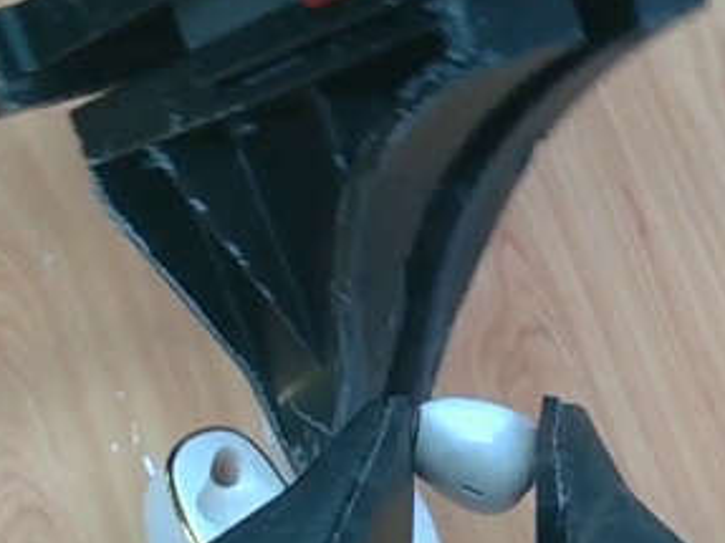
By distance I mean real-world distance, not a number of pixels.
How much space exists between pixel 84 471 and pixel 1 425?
3.0cm

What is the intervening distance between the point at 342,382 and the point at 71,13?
2.89 inches

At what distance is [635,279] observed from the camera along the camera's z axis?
46.2 centimetres

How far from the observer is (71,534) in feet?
1.179

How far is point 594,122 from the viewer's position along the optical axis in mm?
486

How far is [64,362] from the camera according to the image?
0.380 metres

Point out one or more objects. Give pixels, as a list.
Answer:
- white earbud (476, 453)

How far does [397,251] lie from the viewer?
0.569ft

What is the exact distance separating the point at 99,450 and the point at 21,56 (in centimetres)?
21.7

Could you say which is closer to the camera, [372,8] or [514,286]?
[372,8]

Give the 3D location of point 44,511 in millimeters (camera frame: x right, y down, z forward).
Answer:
(-100, 77, 360)

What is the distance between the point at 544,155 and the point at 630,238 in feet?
0.173

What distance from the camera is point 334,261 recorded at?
0.555ft

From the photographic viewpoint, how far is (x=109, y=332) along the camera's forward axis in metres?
0.388

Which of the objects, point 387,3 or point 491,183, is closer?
point 387,3

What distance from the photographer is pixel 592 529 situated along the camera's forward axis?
0.313 feet

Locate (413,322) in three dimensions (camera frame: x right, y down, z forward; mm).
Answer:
(10, 9, 194)

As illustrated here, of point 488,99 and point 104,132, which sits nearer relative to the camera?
point 488,99
